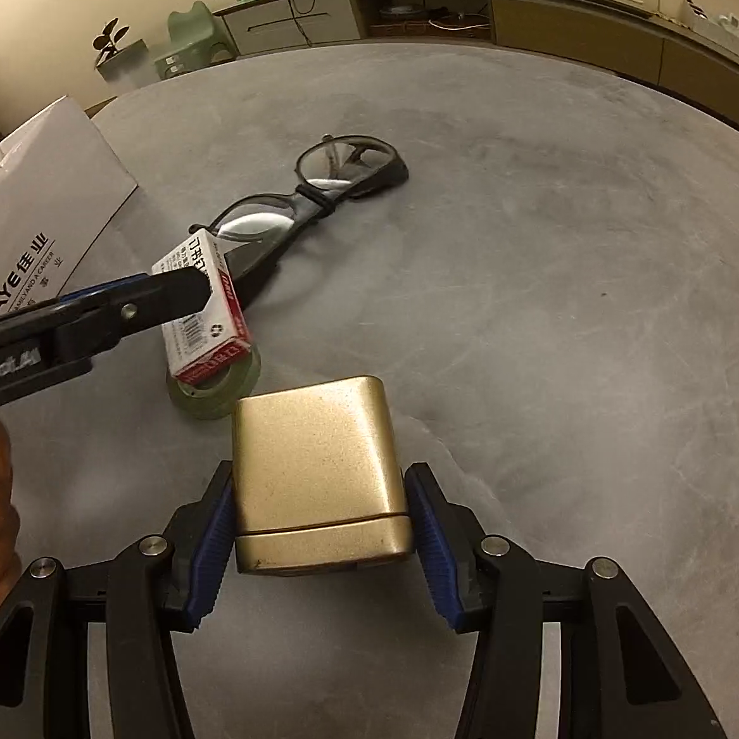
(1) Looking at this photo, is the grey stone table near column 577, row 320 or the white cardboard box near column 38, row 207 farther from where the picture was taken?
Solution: white cardboard box
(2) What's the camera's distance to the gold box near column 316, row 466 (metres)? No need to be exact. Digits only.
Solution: 0.10
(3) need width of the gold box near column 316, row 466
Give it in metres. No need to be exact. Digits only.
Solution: 0.04
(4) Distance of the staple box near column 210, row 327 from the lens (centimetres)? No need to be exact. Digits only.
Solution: 16
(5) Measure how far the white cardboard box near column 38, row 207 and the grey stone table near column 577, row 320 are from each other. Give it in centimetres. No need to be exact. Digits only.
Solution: 36
